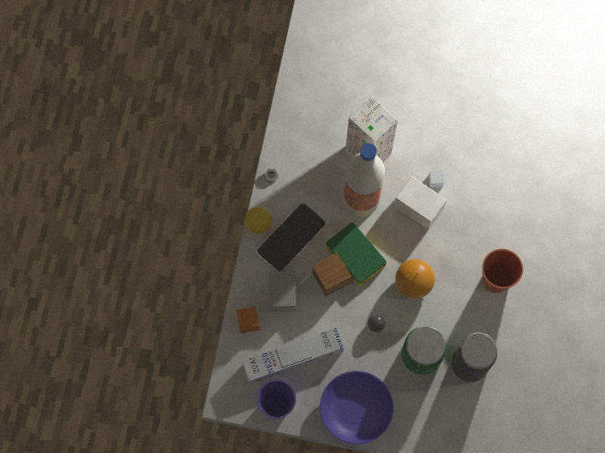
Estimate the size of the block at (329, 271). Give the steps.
True span ≈ 6.7 cm
Edge pixels: (322, 259), (339, 288)
Span in the image = √((339 - 322)² + (288 - 259)²) = 34 px
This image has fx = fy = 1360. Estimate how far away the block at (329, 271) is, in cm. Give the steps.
Depth = focal length · true span / span in the image = 1360 · 6.7 / 34 = 268.0 cm
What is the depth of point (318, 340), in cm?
271.1
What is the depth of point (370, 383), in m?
2.709
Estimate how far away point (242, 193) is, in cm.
350.3
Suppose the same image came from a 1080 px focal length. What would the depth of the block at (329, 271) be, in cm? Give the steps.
Depth = focal length · true span / span in the image = 1080 · 6.7 / 34 = 212.8 cm
